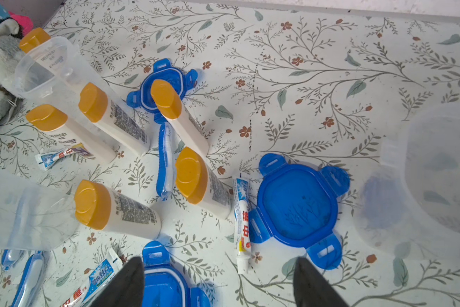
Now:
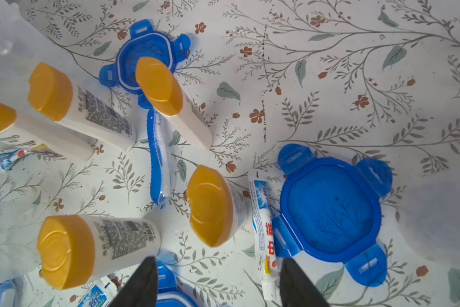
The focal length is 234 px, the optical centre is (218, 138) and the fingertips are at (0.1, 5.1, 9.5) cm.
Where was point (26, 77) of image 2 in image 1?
[78, 91]
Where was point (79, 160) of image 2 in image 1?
[104, 161]
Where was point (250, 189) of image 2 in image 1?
[233, 186]
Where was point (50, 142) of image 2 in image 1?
[86, 142]
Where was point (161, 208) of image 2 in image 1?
[163, 200]
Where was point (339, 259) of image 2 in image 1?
[302, 245]
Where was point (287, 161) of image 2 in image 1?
[265, 166]
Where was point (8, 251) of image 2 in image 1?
[41, 231]
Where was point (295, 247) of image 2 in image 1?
[266, 234]
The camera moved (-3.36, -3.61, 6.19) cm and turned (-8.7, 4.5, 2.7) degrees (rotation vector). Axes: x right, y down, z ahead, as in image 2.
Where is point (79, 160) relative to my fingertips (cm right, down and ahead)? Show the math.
In image 1: (104, 161)
Lens distortion: small
With the camera's turn undone = (104, 161) rotated by (8.7, -4.5, -2.7) degrees = (81, 132)
Shift in y = 132 − 160 = -28 px
Pixels from centre = 132 − 138 = -6 px
Depth = (focal length × move down − pixels from centre × move ahead) / shift = (234 × (-3.61) − (-6) × 6.19) / (-28) = (-844.74 − (-37.14)) / (-28) = -807.6 / (-28) = 28.8 cm
Right of the camera = (x − centre x) × depth / focal length = (79 − 218) × 28.8 / 234 = -17.1 cm
Down from the camera = (y − centre y) × depth / focal length = (160 − 138) × 28.8 / 234 = 2.7 cm
From the fingertips = (right, down, depth) − fingertips = (-17.1, 2.7, 28.8) − (0.1, 5.1, 9.5) = (-17.2, -2.4, 19.3) cm
Between the fingers? no
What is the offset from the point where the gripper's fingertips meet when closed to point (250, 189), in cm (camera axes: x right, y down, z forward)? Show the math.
In image 1: (233, 186)
Lens distortion: small
With the camera's turn undone = (233, 186) rotated by (8.7, -4.5, -2.7) degrees = (216, 149)
Shift in y = 149 − 189 = -40 px
Pixels from centre = 149 − 138 = 11 px
Depth = (focal length × move down − pixels from centre × move ahead) / shift = (234 × (-3.61) − 11 × 6.19) / (-40) = (-844.74 − 68.09) / (-40) = -912.83 / (-40) = 22.8 cm
Right of the camera ≈ 3.1 cm
Down from the camera ≈ 4.6 cm
From the fingertips = (right, down, depth) − fingertips = (3.1, 4.6, 22.8) − (0.1, 5.1, 9.5) = (3.0, -0.5, 13.3) cm
Between the fingers? no
